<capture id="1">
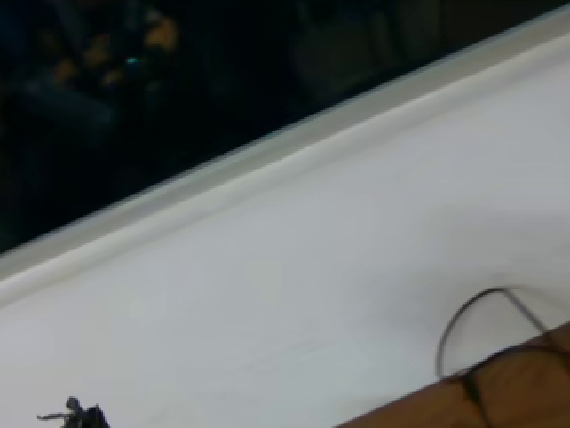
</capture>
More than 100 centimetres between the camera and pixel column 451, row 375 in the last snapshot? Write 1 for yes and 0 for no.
0

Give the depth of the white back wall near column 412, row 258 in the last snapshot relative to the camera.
about 60.8 centimetres

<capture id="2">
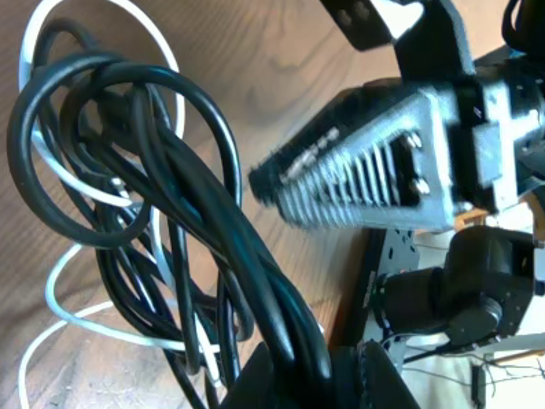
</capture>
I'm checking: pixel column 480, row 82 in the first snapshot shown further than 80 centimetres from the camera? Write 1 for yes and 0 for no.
0

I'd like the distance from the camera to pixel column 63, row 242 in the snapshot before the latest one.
about 58.2 centimetres

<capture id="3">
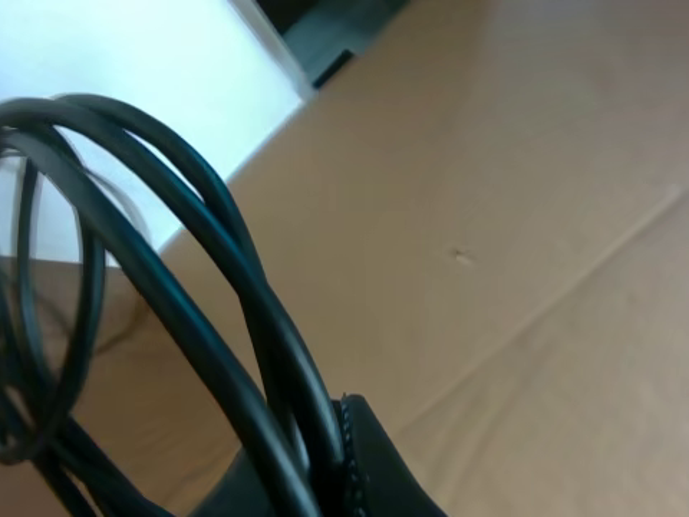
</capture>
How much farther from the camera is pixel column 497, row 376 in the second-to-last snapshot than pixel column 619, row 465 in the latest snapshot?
172.7 centimetres

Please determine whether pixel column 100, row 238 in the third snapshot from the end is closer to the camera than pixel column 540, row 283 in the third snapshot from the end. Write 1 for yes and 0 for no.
1

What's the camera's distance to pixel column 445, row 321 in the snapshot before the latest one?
about 36.3 centimetres

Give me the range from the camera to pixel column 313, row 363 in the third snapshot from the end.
about 66.9 centimetres

